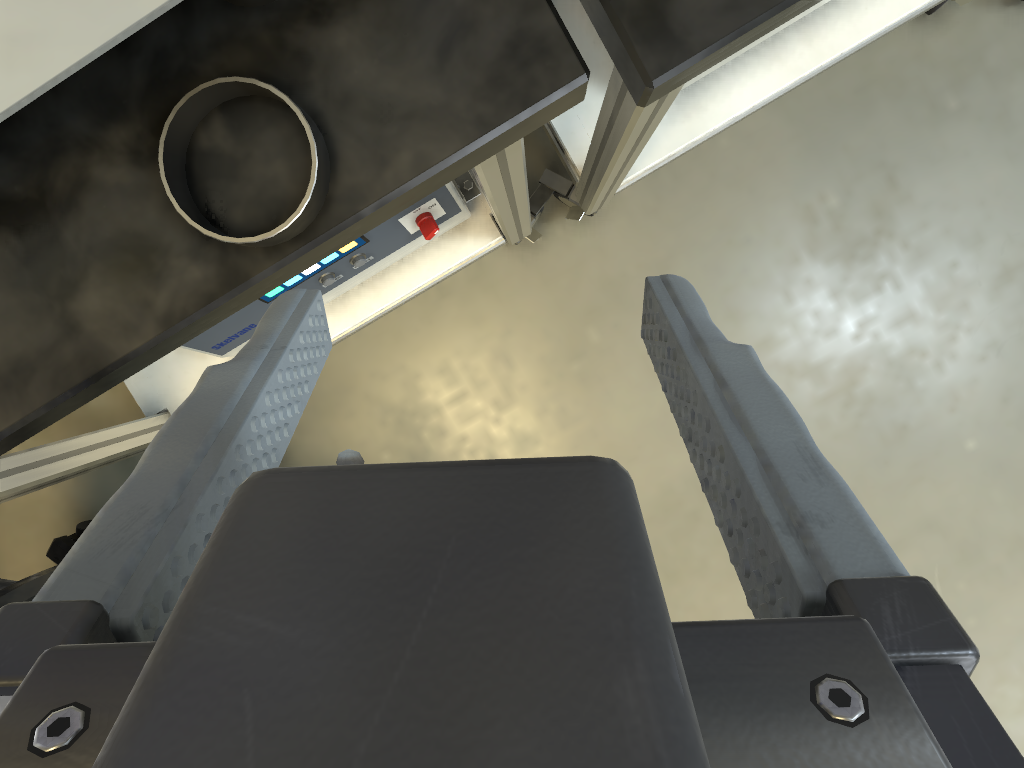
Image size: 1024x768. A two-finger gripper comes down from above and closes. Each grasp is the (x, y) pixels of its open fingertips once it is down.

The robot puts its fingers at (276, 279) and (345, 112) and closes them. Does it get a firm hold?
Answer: No

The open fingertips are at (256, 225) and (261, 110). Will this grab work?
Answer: No

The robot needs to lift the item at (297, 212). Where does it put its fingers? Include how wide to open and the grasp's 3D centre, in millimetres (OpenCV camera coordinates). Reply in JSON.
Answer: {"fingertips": [[216, 249], [287, 83]], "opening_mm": 90, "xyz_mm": [-131, -108, 326]}

